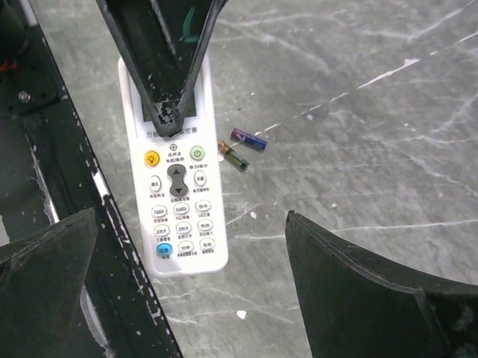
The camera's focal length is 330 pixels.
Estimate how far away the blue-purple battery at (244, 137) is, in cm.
38.4
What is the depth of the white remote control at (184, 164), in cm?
18.4
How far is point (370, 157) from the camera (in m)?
0.389
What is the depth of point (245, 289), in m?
0.347
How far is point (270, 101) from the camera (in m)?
0.403
